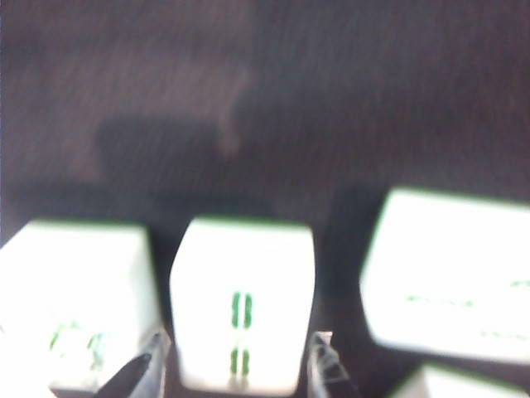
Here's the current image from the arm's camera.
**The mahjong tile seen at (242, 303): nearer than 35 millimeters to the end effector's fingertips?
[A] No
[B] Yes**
B

